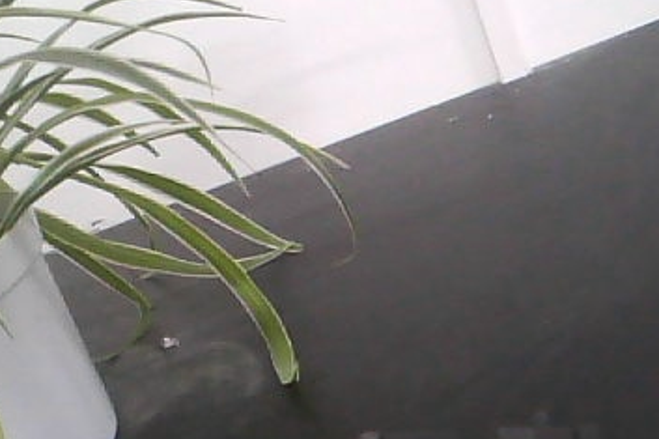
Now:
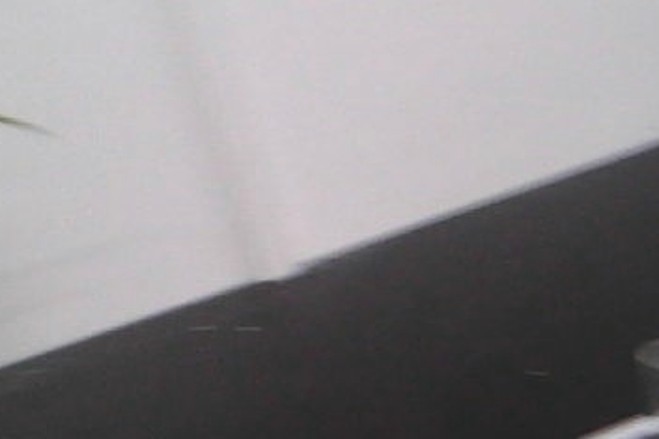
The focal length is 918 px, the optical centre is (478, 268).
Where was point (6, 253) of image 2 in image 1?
[288, 59]
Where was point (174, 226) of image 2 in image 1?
[422, 33]
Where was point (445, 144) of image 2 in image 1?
out of view
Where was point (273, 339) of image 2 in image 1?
[511, 120]
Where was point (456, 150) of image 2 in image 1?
out of view
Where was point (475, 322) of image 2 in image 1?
out of view
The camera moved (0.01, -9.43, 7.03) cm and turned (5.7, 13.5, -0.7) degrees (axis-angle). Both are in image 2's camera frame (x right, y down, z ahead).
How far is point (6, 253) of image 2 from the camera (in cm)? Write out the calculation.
In image 1: (288, 59)
Lens distortion: small
With the camera's turn undone = (288, 59) rotated by (-5.7, -13.5, 0.7) degrees = (54, 137)
Shift in y = 137 − 253 = -116 px
Pixels from centre = 137 − 268 = -131 px
Depth = (focal length × move down − pixels from centre × move ahead) / shift = (918 × (-9.43) − (-131) × 7.03) / (-116) = (-8656.74 − (-920.93)) / (-116) = -7735.81 / (-116) = 66.7 cm
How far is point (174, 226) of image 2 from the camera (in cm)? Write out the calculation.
In image 1: (422, 33)
Lens distortion: small
With the camera's turn undone = (422, 33) rotated by (-5.7, -13.5, 0.7) degrees = (203, 119)
Shift in y = 119 − 226 = -107 px
Pixels from centre = 119 − 268 = -149 px
Depth = (focal length × move down − pixels from centre × move ahead) / shift = (918 × (-9.43) − (-149) × 7.03) / (-107) = (-8656.74 − (-1047.47)) / (-107) = -7609.27 / (-107) = 71.1 cm
